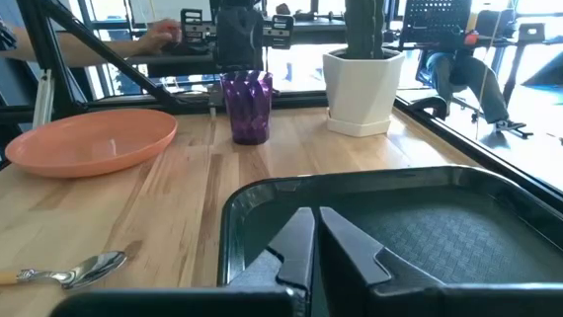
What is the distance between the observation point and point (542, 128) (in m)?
2.91

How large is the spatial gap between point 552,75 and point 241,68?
4687 millimetres

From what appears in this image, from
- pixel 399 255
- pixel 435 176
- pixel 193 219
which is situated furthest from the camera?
pixel 435 176

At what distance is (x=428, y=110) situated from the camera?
0.68 m

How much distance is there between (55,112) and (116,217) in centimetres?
43.9

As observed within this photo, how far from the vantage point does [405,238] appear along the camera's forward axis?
1.097 ft

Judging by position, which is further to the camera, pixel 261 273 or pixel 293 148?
pixel 293 148

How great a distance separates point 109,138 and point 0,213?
9.20 inches

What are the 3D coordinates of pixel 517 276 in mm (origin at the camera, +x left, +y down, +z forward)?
(-216, 108, 285)

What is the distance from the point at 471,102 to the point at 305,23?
2865 mm

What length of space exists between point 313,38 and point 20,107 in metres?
0.88

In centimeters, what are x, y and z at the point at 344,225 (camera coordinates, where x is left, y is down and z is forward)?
(-1.7, 1.9, 8.9)

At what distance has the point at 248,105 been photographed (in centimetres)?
53.1

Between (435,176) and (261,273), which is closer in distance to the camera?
(261,273)

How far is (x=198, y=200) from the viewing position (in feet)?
1.34

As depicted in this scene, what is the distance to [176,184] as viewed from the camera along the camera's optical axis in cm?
44.9

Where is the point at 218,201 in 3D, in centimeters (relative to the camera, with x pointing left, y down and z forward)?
(8.0, 5.5, 40.9)

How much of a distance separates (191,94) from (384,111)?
477 mm

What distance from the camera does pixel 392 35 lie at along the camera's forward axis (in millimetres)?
2522

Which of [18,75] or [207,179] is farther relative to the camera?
[18,75]

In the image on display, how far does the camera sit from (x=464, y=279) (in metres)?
0.28

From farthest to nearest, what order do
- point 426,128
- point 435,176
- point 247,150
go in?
point 426,128 → point 247,150 → point 435,176

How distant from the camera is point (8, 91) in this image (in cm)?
235.3
